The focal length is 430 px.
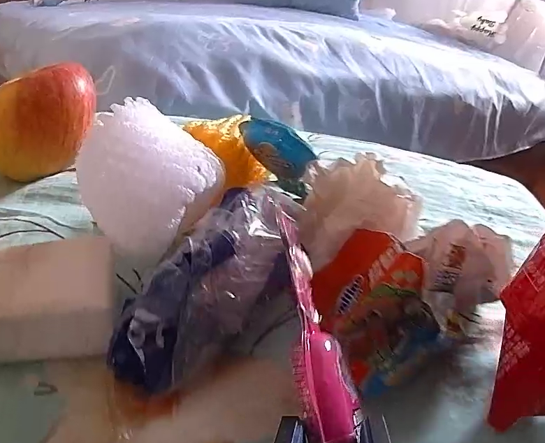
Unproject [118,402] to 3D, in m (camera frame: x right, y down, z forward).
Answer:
(-0.061, 0.065, 0.148)

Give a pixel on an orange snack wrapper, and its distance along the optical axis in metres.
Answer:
(384, 314), 0.167 metres

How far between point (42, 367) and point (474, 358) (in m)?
0.198

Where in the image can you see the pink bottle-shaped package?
(325, 397)

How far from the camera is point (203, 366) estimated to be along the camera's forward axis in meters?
0.158

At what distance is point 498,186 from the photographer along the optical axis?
1.224ft

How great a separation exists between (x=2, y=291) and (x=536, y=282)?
213mm

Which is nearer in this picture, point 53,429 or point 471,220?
point 53,429

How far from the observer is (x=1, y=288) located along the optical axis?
0.505 ft

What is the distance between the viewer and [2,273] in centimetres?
16.0

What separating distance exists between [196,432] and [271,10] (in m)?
1.566

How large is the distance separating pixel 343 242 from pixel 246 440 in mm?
101

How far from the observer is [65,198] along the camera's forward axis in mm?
265

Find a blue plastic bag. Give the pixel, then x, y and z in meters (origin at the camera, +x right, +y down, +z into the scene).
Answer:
(202, 301), at (-0.026, 0.028, 0.154)

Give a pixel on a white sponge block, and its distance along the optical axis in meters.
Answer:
(28,301), 0.151 meters

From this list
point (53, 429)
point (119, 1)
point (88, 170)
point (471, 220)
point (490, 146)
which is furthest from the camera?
point (119, 1)

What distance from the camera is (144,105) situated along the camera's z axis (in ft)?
0.582

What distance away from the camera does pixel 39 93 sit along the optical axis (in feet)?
0.836

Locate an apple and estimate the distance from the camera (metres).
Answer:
(37, 118), 0.256 metres

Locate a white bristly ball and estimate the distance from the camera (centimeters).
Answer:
(138, 182), 16.3 centimeters

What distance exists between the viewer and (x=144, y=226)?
16.7 centimetres

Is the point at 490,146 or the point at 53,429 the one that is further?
the point at 490,146

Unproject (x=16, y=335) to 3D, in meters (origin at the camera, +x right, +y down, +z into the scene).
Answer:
(-0.105, 0.039, 0.148)
